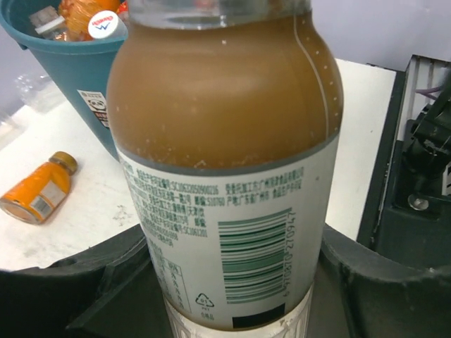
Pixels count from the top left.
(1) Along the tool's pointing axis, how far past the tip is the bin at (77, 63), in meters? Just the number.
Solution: 0.186
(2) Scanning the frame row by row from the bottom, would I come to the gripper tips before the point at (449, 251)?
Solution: no
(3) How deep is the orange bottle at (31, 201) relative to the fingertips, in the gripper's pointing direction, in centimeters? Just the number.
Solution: 16.2
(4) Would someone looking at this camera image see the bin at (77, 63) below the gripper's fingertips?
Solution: no
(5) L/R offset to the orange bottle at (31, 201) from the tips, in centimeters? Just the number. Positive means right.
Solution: -31.7
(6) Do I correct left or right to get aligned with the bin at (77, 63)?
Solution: left
